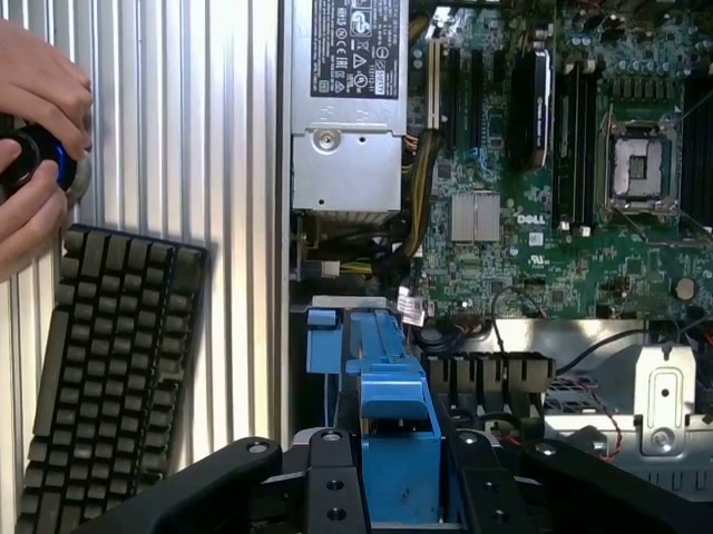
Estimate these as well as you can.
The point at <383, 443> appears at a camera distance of 11.2 cm.
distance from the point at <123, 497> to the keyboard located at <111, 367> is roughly 12.0 cm
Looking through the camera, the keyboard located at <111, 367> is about 38.8 cm away.
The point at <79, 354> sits 38.7 cm from the camera.
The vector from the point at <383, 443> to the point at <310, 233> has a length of 19.6 cm.
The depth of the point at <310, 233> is 29.2 cm.
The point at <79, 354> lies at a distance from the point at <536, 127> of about 43.0 cm.
